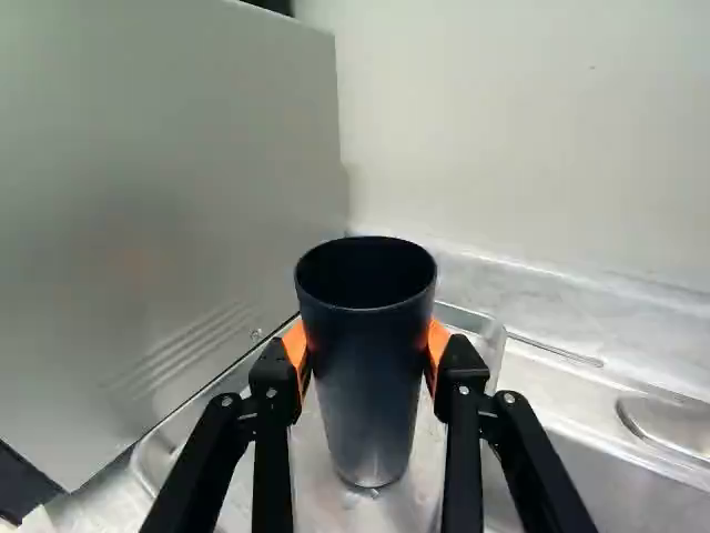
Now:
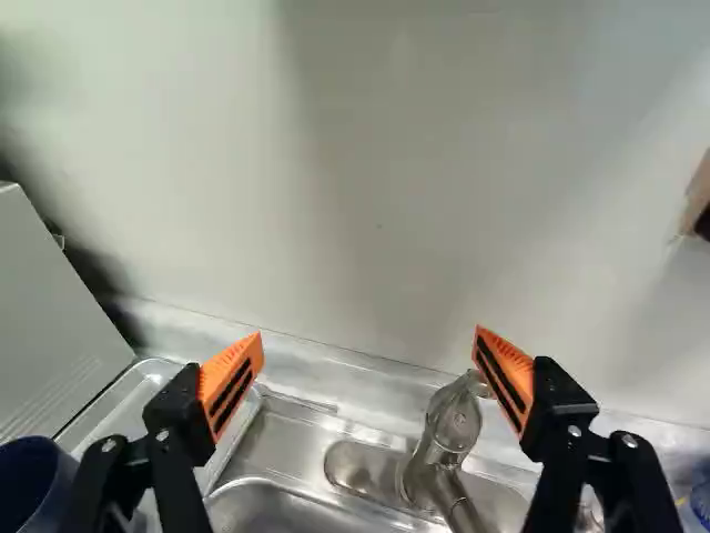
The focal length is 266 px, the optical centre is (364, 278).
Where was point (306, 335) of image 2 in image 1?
[574, 256]
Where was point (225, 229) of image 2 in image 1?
[531, 97]
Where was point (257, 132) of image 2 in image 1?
out of view
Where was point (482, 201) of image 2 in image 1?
out of view
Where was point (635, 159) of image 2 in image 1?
out of view
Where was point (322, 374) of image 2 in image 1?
[592, 309]
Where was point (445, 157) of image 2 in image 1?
out of view
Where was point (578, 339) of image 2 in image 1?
out of view
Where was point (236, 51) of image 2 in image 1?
out of view
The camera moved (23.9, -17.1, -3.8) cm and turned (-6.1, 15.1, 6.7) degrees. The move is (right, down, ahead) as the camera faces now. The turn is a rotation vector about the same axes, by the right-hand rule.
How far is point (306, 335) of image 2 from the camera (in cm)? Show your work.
Same point in image 1: (574, 256)
Lens distortion: small
With the camera's turn undone = (574, 256) rotated by (6.1, -15.1, -6.7) degrees = (476, 215)
Disparity in x = 476 - 306 = 170 px
Pixels from centre = 476 - 364 = 112 px
Depth = (focal length * move right - pixels from centre * move ahead) / disparity = (266 * 23.9 - 112 * (-3.8)) / 170 = (6357.4 - (-425.6)) / 170 = 6783 / 170 = 39.9 cm
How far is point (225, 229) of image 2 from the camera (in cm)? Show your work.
Same point in image 1: (531, 97)
Lens distortion: small
With the camera's turn undone = (531, 97) rotated by (6.1, -15.1, -6.7) degrees = (433, 62)
Disparity in x = 433 - 225 = 208 px
Pixels from centre = 433 - 364 = 69 px
Depth = (focal length * move right - pixels from centre * move ahead) / disparity = (266 * 23.9 - 69 * (-3.8)) / 208 = (6357.4 - (-262.2)) / 208 = 6619.6 / 208 = 31.8 cm
